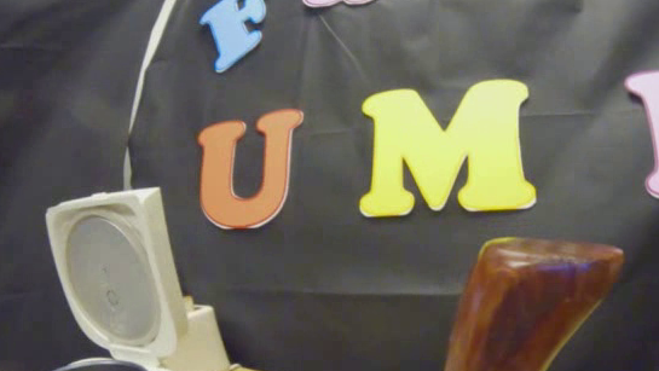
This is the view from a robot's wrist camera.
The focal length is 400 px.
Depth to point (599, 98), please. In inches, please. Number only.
24.2

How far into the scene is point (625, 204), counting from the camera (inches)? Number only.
21.7

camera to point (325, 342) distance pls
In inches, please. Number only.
31.1

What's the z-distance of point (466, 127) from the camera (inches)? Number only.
29.3

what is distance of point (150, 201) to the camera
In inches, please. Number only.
17.4

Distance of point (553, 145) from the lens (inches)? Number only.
25.5

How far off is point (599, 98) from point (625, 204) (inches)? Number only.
10.0

